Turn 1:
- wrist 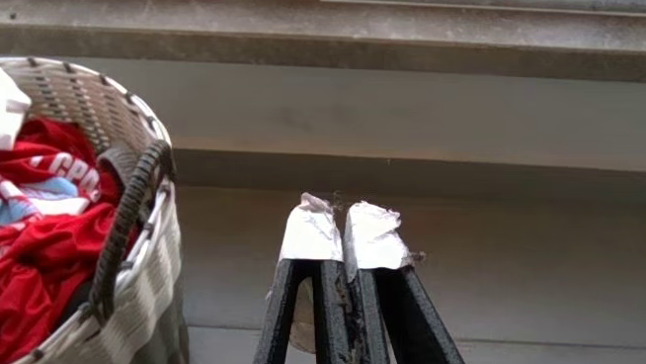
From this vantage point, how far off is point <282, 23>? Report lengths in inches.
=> 32.4
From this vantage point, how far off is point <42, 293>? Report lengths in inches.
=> 18.1
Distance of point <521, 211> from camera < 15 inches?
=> No.
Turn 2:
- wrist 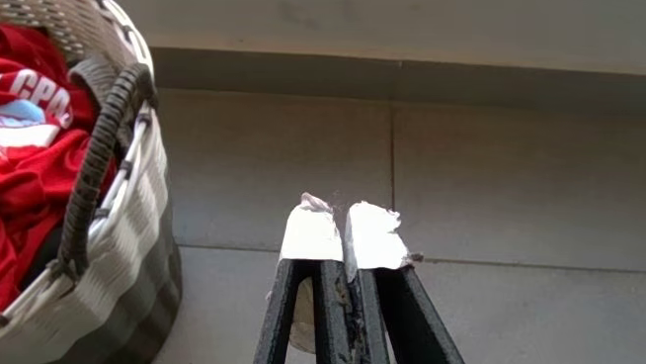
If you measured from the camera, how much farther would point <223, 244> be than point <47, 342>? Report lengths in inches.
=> 13.5
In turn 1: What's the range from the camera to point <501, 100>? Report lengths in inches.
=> 35.9
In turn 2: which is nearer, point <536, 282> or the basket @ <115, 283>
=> basket @ <115, 283>
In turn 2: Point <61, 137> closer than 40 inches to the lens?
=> Yes.
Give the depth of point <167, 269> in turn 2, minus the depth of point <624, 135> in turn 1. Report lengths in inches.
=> -11.5
